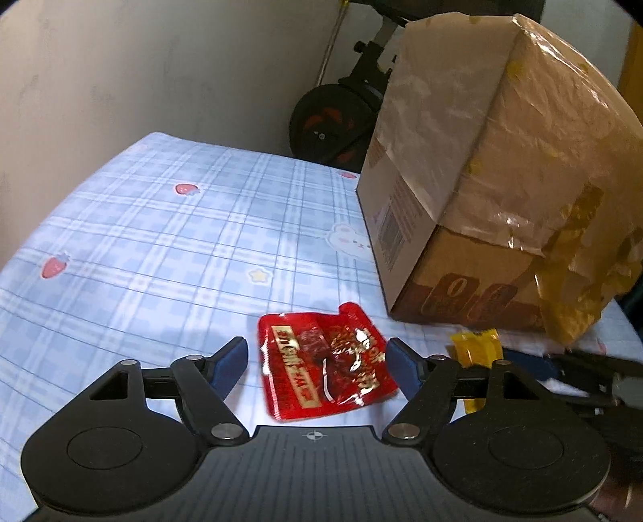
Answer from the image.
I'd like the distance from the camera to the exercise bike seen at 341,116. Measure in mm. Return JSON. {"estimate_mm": 1160}
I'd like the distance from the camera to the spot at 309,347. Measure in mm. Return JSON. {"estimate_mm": 185}
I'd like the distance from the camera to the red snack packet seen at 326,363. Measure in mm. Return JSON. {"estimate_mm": 179}
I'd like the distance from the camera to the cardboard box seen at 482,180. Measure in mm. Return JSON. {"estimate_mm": 152}
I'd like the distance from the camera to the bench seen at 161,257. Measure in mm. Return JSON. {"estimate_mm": 226}
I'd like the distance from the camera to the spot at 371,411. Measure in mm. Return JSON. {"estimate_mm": 171}
